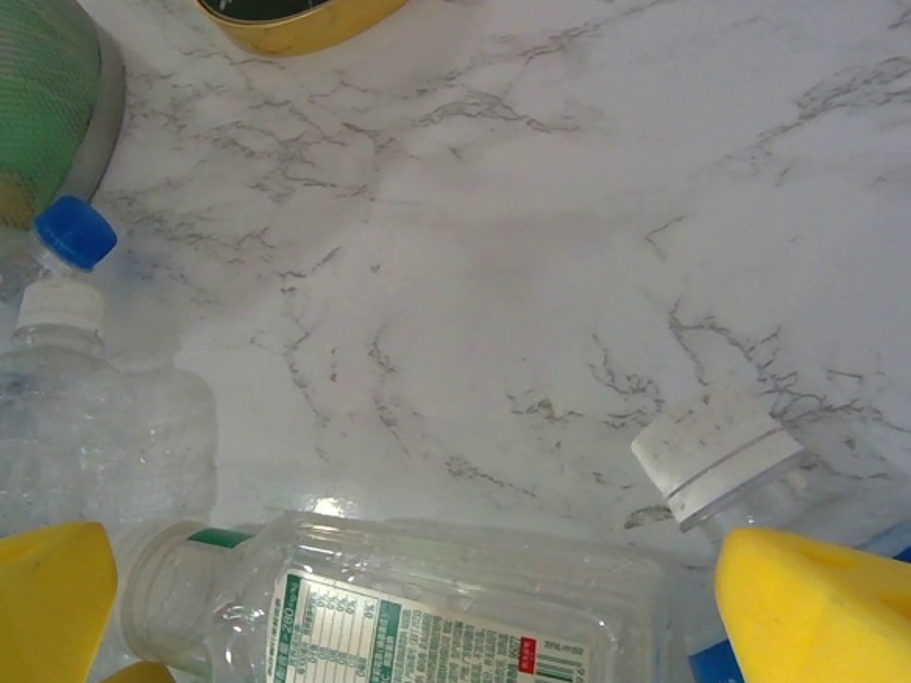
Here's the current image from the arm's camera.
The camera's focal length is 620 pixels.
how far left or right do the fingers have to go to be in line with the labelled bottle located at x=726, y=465 65mm to the right
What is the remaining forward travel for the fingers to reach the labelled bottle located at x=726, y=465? 34mm
